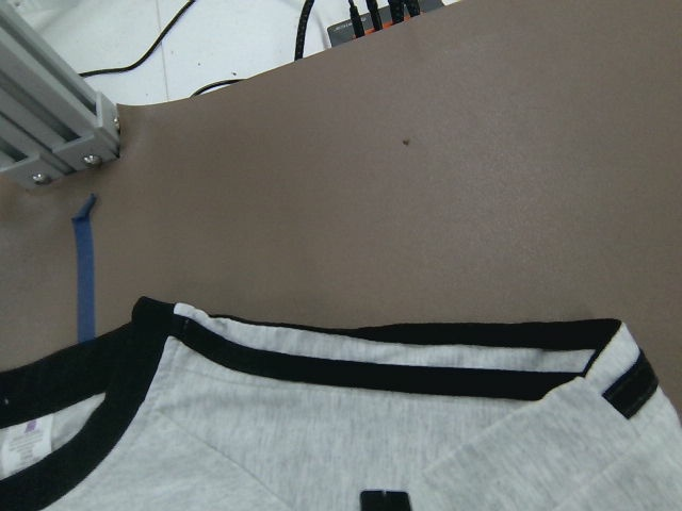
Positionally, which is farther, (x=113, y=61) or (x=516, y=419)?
(x=113, y=61)

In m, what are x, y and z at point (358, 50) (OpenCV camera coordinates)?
(0.009, -0.118, 0.287)

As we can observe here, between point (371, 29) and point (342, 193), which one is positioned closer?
point (342, 193)

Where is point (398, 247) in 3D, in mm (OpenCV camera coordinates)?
(27, -3, 237)

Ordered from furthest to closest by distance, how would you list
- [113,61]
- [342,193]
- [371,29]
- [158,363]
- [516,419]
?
[113,61] → [371,29] → [342,193] → [158,363] → [516,419]

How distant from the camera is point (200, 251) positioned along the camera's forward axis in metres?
0.259

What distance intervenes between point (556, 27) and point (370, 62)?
0.101m

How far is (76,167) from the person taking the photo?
0.285m

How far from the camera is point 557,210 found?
0.745 feet

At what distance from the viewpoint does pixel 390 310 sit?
0.742ft

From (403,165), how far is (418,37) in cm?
8.4

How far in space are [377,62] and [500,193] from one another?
0.352 feet

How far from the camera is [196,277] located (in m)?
0.253

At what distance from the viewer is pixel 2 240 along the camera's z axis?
28.9 centimetres

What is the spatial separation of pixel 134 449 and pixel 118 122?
0.182 m

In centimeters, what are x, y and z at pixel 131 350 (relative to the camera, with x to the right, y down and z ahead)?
(-10.2, 4.7, 23.9)

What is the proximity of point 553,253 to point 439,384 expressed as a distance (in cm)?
7.8

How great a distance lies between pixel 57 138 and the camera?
0.265 metres

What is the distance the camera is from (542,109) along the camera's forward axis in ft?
0.813

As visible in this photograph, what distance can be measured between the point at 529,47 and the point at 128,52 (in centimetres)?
38.7

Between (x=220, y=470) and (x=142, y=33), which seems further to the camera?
(x=142, y=33)

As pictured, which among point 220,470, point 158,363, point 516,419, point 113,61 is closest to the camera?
point 516,419

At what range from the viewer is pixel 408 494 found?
7.55 inches
